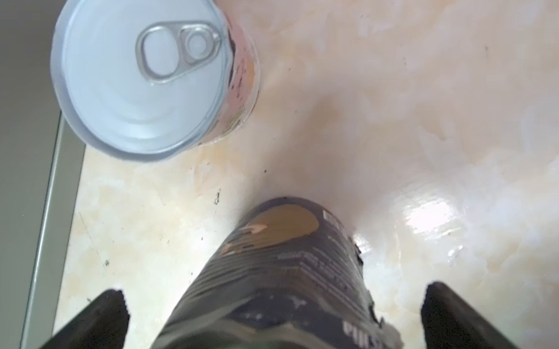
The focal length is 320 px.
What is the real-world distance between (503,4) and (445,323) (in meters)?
0.147

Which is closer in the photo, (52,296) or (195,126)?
(195,126)

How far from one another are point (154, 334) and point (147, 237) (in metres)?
0.055

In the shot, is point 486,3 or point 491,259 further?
point 491,259

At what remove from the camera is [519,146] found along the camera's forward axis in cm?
16.5

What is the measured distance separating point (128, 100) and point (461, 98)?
158mm

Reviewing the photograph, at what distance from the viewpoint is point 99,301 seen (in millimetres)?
90

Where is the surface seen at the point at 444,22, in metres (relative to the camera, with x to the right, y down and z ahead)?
(0.084, -0.073, 0.158)

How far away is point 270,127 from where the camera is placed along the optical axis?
7.05 inches

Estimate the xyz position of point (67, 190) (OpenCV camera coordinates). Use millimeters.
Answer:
(-122, 7, 187)

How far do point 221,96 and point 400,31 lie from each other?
10.4 centimetres

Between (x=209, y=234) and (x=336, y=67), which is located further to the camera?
(x=209, y=234)

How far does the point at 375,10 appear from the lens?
16.0 cm

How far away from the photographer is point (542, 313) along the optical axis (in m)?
0.179

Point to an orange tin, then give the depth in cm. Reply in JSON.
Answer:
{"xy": [144, 59], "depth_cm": 12.0}

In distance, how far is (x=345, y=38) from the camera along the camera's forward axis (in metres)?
0.165

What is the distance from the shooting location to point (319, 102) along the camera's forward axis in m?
0.173

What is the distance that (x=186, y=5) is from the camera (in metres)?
0.115
